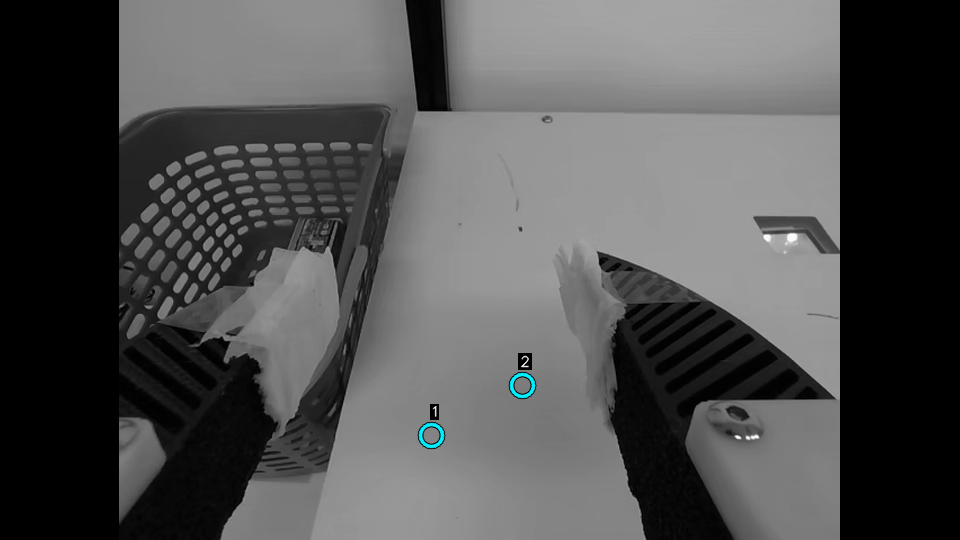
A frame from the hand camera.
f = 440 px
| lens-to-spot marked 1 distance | 29 centimeters |
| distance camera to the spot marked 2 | 32 centimeters |
